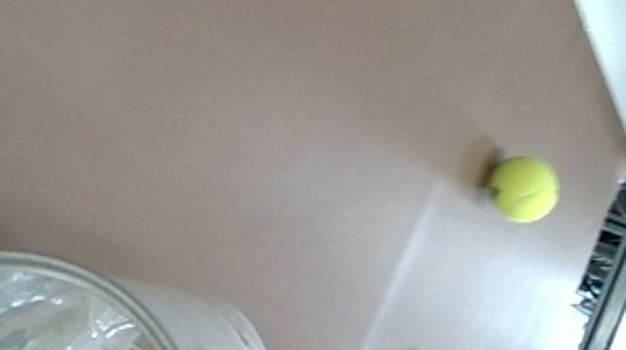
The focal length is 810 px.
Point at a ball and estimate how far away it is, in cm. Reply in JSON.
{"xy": [526, 186], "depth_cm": 77.8}
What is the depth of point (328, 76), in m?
0.514
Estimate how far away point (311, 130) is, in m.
0.519
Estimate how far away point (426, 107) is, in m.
0.648
